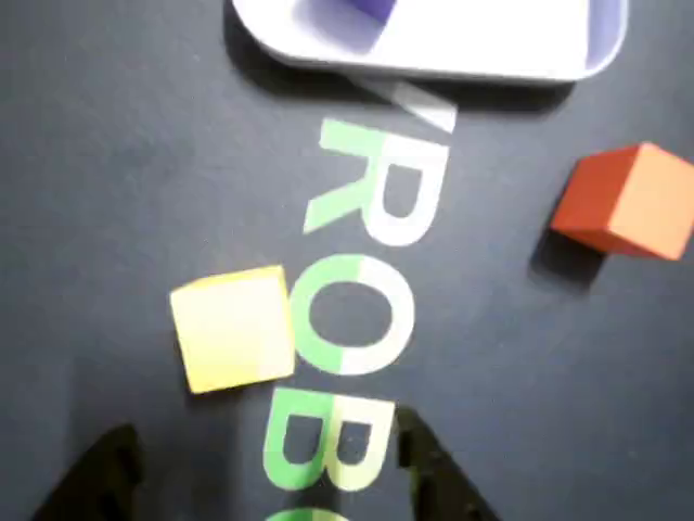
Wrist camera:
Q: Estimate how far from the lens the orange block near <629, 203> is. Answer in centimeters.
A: I'd say 10.0 centimeters.
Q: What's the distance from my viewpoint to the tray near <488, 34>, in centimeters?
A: Around 11.0 centimeters.
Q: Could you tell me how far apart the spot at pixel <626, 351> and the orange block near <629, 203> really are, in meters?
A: Straight line: 0.063 meters.
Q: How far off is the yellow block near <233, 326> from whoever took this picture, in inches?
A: That's 3.5 inches.
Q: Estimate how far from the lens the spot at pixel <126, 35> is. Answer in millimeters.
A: Roughly 98 millimeters from the viewpoint.
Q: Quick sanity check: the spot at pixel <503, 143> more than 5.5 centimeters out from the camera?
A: yes
